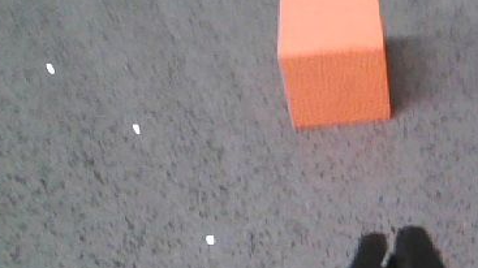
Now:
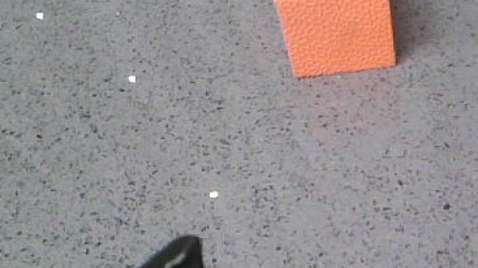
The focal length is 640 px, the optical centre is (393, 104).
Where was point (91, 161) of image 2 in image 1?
[92, 206]
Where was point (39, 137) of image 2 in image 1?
[43, 181]
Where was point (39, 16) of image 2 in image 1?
[50, 68]
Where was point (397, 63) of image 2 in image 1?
[392, 116]
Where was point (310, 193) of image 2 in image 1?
[305, 238]
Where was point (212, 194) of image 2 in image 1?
[209, 238]
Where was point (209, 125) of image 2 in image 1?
[208, 172]
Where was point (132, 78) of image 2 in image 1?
[136, 127]
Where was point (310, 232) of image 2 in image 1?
out of view
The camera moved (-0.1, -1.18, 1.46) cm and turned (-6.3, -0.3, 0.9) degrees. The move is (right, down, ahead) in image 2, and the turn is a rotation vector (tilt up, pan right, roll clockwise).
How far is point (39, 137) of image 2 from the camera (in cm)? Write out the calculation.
Same point in image 1: (43, 181)
Lens distortion: small
With the camera's turn undone = (43, 181) rotated by (6.3, 0.3, -0.9) degrees = (51, 116)
Parallax in y = 116 - 137 = -21 px
Pixels from centre = 116 - 104 = 12 px
Depth = (focal length * move down - pixels from centre * move ahead) / parallax = (640 * (-1.18) - 12 * 1.46) / (-21) = (-755.2 - 17.52) / (-21) = -772.72 / (-21) = 36.8 cm
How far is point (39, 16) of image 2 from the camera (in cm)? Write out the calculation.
Same point in image 1: (50, 68)
Lens distortion: small
With the camera's turn undone = (50, 68) rotated by (6.3, 0.3, -0.9) degrees = (49, 2)
Parallax in y = 2 - 16 = -14 px
Pixels from centre = 2 - 104 = -102 px
Depth = (focal length * move down - pixels from centre * move ahead) / parallax = (640 * (-1.18) - (-102) * 1.46) / (-14) = (-755.2 - (-148.92)) / (-14) = -606.28 / (-14) = 43.3 cm
